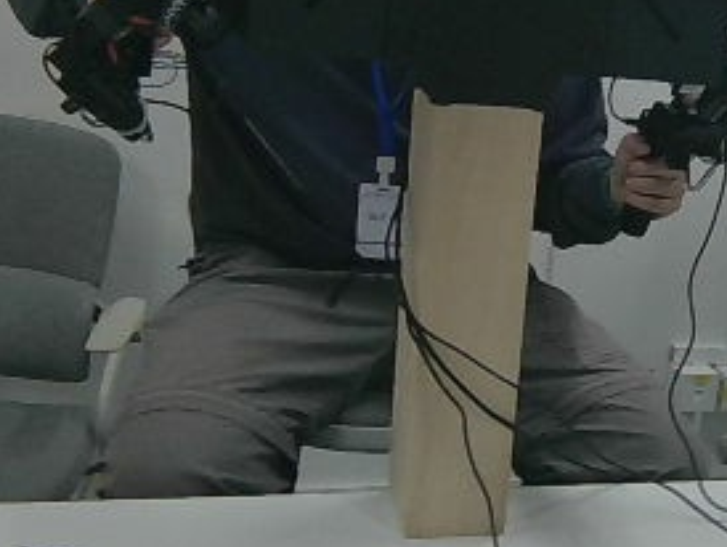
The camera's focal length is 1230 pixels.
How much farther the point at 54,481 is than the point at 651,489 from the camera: 2.2 feet.
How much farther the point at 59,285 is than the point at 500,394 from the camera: 3.7 feet.
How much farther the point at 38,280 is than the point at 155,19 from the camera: 3.9 feet.
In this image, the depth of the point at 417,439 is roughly 3.6 feet.
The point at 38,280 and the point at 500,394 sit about 4.3 feet from each other.
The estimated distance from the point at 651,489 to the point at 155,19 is 2.2 feet.
